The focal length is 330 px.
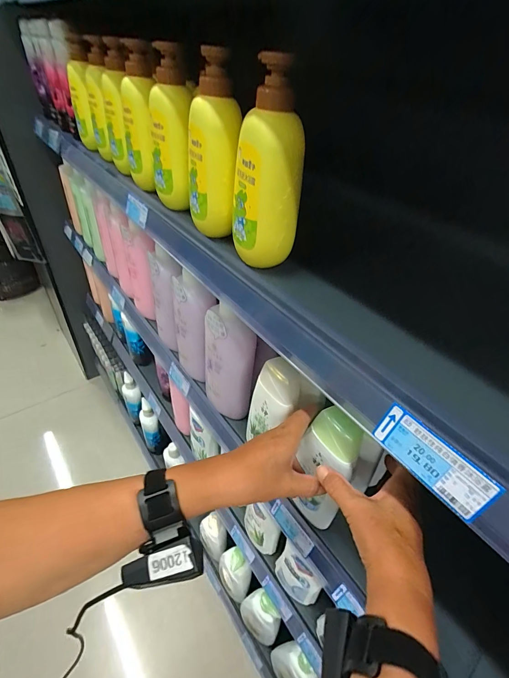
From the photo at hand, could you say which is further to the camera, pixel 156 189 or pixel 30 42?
pixel 30 42

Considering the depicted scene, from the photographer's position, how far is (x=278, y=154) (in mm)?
303

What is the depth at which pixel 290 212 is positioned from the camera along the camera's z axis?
329 millimetres

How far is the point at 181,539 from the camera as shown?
0.303m

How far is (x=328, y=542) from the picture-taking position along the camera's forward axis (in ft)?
1.519

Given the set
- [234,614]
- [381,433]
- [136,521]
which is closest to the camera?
[381,433]

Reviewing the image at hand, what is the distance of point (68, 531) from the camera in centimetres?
28.4

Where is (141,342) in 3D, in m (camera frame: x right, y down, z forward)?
(-0.358, 0.012, 1.032)

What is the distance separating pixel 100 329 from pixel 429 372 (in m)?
1.355

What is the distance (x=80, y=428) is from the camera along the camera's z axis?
68.44 inches

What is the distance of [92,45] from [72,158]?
0.288 metres

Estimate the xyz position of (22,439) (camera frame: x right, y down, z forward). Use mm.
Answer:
(-1179, 509, 1663)

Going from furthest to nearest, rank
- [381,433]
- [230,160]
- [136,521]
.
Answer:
[230,160]
[136,521]
[381,433]

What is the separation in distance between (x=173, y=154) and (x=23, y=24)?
103.3 centimetres

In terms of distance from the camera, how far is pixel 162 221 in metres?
0.511

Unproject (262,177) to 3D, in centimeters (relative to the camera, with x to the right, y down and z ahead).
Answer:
(0.7, -15.5, 31.4)

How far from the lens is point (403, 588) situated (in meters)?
0.252

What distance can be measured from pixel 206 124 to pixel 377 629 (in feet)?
1.598

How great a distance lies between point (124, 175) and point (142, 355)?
0.599m

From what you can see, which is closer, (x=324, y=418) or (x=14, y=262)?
(x=324, y=418)

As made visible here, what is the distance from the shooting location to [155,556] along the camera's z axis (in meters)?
0.298

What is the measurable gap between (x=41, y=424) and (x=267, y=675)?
1.477 meters
